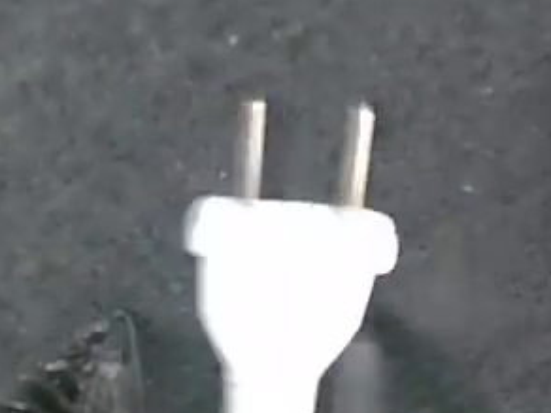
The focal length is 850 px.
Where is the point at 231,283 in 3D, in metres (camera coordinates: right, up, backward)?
(-0.005, -0.009, -0.102)

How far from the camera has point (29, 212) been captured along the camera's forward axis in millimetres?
105

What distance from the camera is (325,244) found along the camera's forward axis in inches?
3.88

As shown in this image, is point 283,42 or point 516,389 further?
point 516,389

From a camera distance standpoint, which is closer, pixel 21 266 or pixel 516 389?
pixel 21 266

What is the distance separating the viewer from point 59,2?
97 millimetres

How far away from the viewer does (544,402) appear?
0.13 m

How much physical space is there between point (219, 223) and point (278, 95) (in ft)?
0.06

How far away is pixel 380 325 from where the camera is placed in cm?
12.1

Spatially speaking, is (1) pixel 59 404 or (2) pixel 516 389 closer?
(1) pixel 59 404

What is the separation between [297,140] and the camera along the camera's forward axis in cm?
10.9

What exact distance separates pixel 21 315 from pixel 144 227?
0.02 meters

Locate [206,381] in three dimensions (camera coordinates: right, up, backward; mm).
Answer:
(-10, -25, -119)

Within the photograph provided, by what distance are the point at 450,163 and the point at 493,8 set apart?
20mm

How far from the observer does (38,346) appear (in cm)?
11.2

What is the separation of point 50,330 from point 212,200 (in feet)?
0.09

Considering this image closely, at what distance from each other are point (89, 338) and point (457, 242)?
0.169 feet

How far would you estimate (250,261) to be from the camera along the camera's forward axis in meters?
0.10

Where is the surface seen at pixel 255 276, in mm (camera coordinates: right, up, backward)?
(-2, -8, -99)

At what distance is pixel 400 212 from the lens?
115mm
